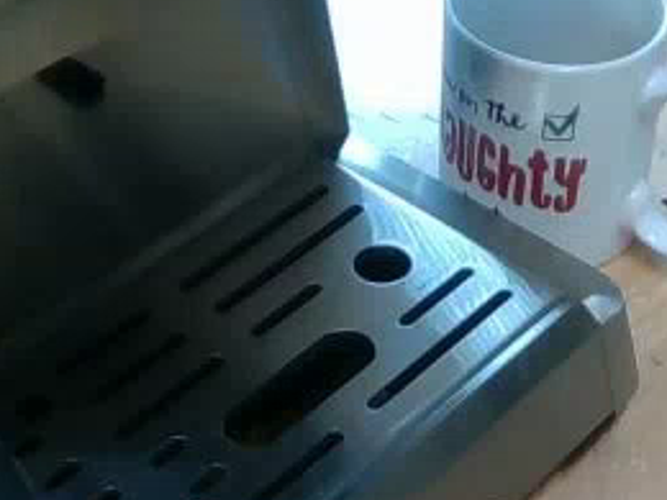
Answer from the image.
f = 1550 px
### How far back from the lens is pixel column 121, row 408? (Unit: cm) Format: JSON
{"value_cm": 45.5}

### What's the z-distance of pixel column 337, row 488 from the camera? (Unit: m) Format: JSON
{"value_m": 0.429}

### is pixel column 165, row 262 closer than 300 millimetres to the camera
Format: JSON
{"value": false}

